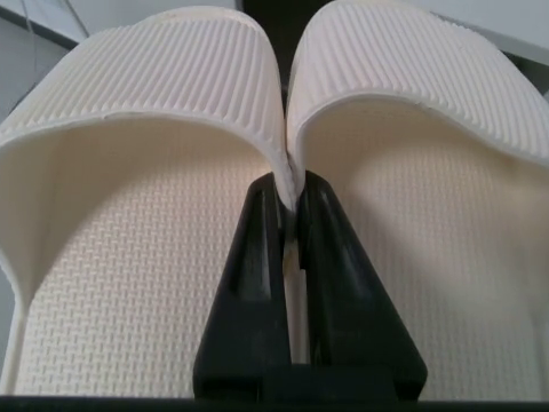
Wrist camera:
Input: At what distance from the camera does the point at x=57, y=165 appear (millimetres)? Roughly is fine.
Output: Approximately 203 mm
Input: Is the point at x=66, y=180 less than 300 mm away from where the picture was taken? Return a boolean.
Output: True
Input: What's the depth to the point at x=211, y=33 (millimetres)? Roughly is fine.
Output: Approximately 193 mm
